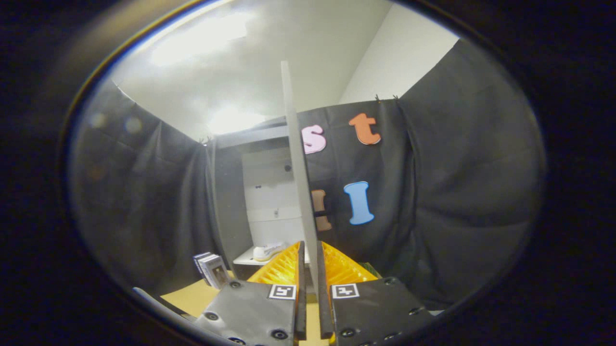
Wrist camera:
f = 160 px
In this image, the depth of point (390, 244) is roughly 86.5 centimetres.
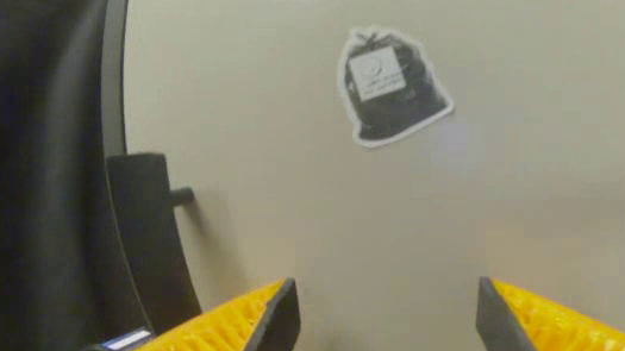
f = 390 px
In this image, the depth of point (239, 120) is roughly 18.4 centimetres.
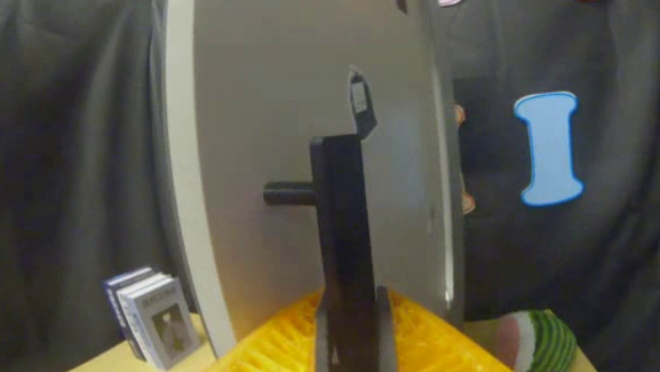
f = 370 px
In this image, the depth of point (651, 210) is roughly 66.9 centimetres.
